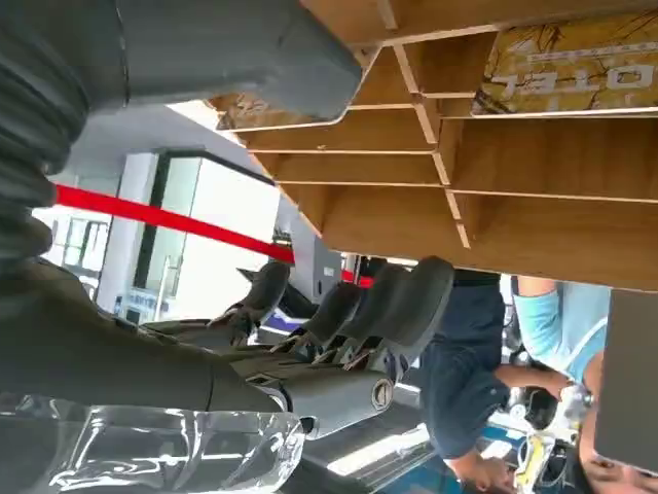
Q: Of pixel (x=487, y=311) and pixel (x=273, y=142), which sits deeper in the scene?
A: The more distant is pixel (x=487, y=311).
Q: What's the 3D distance pixel (x=476, y=366) to the gold hotel card at (x=607, y=57)? No need to be exact.
A: I'd say 170cm.
